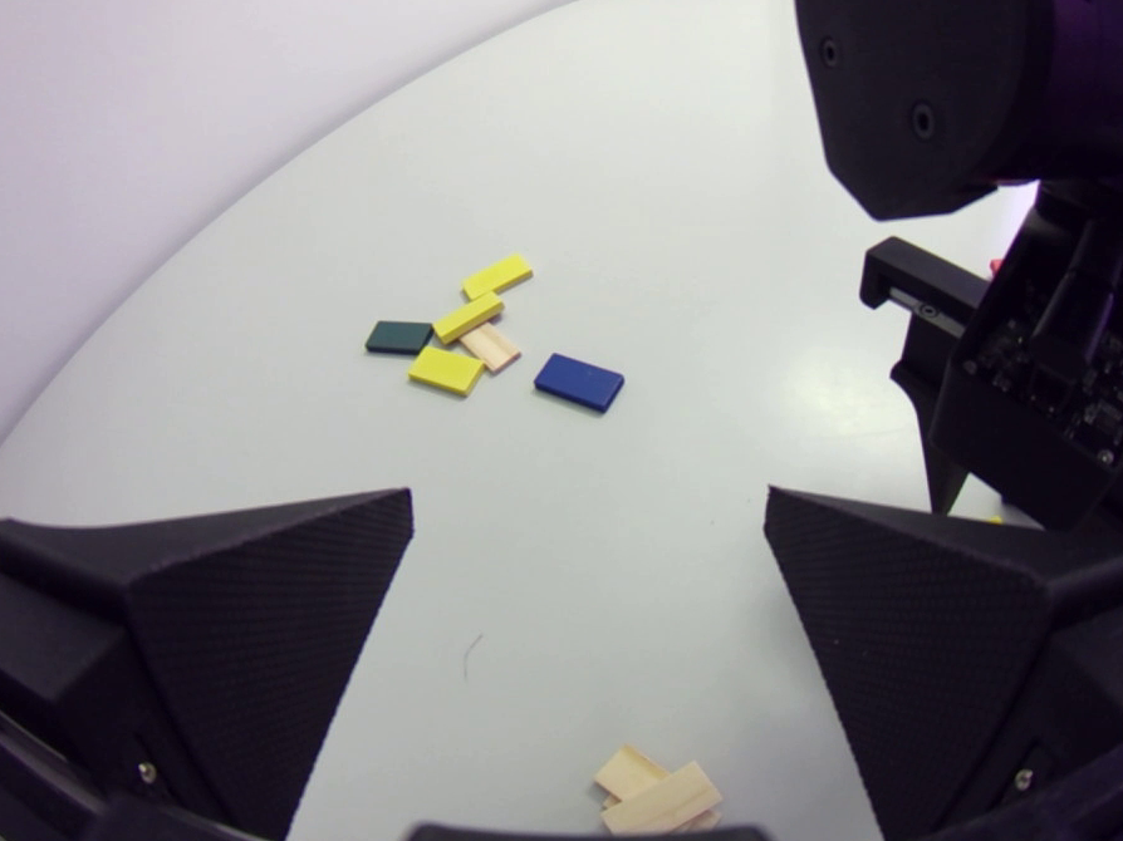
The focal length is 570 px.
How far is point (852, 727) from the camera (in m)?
0.071
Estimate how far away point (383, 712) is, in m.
0.198
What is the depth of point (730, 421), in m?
0.262
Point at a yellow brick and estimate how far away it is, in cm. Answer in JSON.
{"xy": [494, 279], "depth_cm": 34.8}
